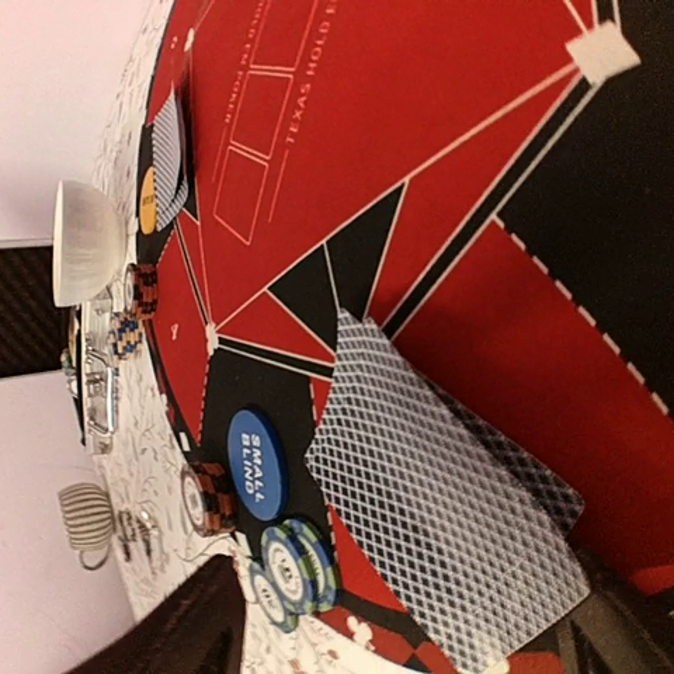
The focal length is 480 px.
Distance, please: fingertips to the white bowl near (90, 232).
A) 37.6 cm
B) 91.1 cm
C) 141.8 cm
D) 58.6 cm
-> A
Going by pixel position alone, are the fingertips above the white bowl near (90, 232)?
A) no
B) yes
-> A
